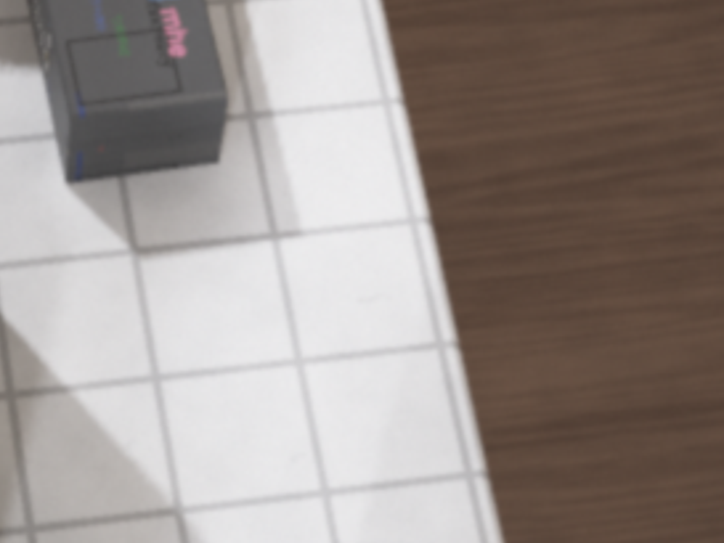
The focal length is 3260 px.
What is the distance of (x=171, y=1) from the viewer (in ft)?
2.94

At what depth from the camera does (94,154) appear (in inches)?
35.25

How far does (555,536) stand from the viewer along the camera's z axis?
6.161ft

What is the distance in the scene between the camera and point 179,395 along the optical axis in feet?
2.89
